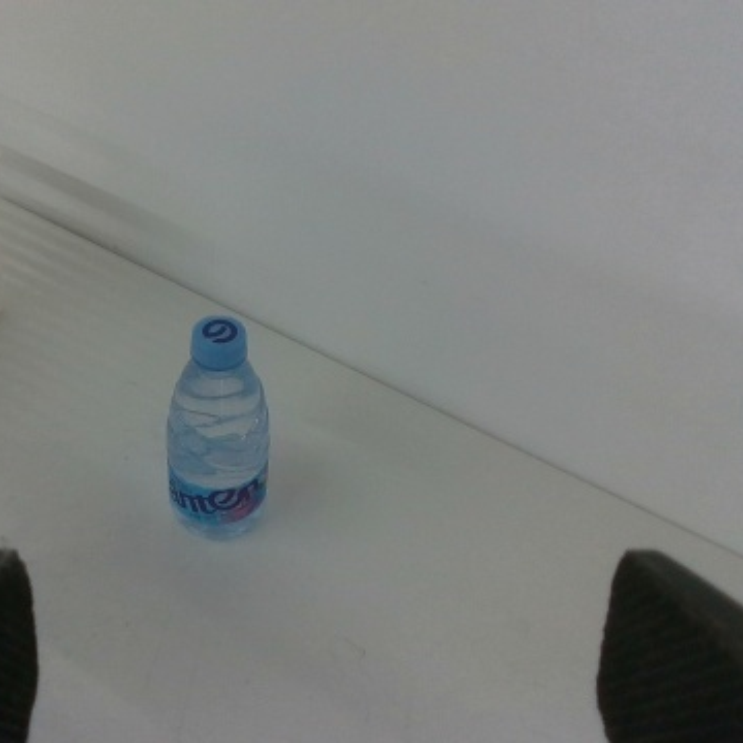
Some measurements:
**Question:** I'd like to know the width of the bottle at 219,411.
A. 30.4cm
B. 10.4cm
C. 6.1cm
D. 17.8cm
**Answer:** C.

